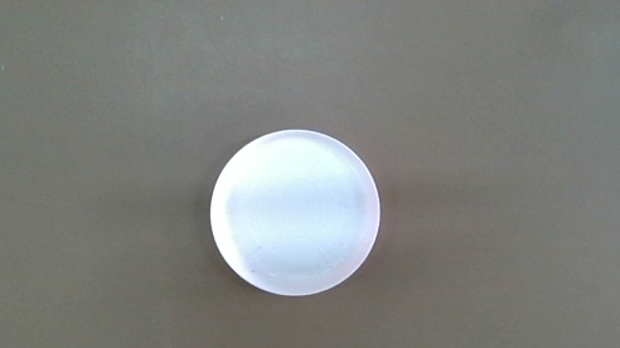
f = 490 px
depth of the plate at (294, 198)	0.54 metres
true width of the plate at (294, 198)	0.19 metres
